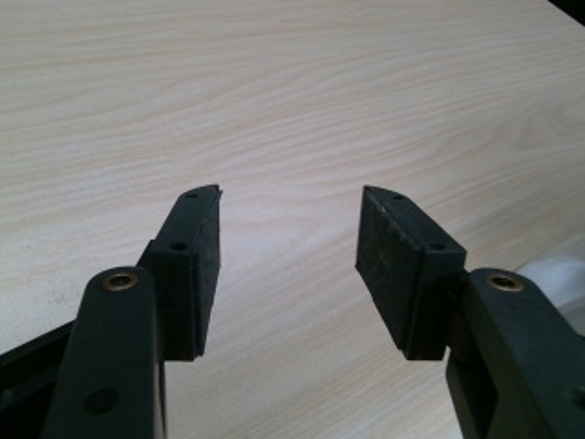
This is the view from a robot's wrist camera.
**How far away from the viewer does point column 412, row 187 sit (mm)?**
267

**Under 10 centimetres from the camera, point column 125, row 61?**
nope

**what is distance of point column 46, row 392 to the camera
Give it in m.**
0.06

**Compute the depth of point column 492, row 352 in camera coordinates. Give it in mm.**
65

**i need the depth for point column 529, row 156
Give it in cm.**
32

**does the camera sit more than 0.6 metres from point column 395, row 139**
nope

